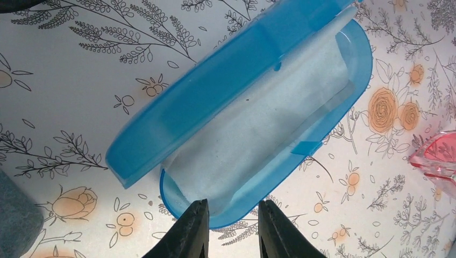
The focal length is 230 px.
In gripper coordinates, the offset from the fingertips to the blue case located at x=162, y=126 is two centimetres to the left, five centimetres up and two centimetres back.
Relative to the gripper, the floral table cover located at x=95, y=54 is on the left.
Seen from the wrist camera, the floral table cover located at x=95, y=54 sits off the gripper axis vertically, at six centimetres up.
